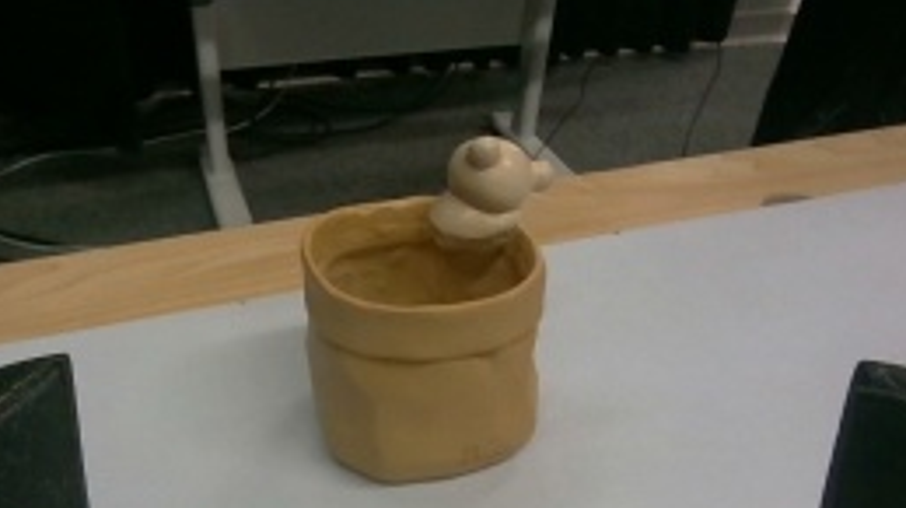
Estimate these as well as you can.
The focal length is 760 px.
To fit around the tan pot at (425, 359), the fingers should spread 7.2 cm.
